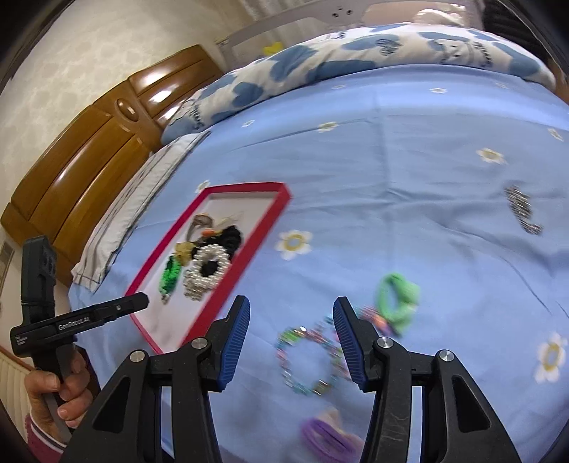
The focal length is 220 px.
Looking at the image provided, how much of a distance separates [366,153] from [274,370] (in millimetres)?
326

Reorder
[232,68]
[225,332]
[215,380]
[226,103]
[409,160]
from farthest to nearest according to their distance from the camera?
[232,68] → [226,103] → [409,160] → [225,332] → [215,380]

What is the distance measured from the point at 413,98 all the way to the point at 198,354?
0.592 metres

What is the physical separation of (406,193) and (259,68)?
2.808 feet

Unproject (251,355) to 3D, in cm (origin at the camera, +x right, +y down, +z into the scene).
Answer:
(-3.7, 11.0, 19.5)

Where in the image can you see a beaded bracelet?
[308,360]

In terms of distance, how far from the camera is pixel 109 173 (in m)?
0.755

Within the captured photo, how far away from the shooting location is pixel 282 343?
193mm

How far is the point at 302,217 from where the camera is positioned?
11.44 inches

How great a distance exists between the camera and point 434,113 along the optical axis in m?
0.312

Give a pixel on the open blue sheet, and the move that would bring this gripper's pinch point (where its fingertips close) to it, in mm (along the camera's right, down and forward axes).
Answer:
(391, 178), offset (137, -125, 135)

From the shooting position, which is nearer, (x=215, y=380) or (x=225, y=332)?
(x=215, y=380)

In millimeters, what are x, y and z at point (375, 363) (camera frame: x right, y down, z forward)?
(32, 45, 70)

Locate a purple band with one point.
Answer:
(329, 440)

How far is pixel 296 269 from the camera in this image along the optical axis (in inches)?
9.49

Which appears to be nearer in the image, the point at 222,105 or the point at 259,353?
the point at 259,353

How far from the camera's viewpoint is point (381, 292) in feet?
0.589

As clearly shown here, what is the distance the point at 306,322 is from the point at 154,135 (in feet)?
4.188

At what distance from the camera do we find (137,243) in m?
0.486

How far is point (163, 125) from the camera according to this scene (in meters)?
0.985
